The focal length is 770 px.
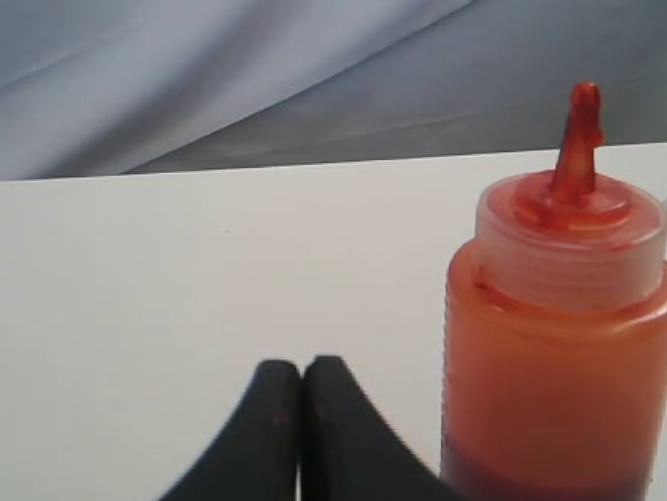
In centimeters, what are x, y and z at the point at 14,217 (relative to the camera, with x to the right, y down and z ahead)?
(-25.3, -2.6, 60.3)

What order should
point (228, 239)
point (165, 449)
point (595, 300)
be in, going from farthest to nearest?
point (228, 239), point (165, 449), point (595, 300)

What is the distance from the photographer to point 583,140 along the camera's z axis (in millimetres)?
217

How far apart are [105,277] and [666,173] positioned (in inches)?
16.75

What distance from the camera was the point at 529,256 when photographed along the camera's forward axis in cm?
21.3

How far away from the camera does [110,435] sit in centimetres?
38.6

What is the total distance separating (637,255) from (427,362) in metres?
0.226

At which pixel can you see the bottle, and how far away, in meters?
(562, 368), 0.216 meters

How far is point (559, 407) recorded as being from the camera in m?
0.223

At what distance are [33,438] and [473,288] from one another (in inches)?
10.36

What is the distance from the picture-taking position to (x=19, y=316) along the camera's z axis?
483 millimetres

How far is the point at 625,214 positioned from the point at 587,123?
2.7cm

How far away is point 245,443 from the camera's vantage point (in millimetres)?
92

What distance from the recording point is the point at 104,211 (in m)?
0.605

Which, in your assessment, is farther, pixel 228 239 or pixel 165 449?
pixel 228 239

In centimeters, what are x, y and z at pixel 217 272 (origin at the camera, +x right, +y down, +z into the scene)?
(-7.8, 1.5, 51.7)

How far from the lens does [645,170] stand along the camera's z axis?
24.24 inches
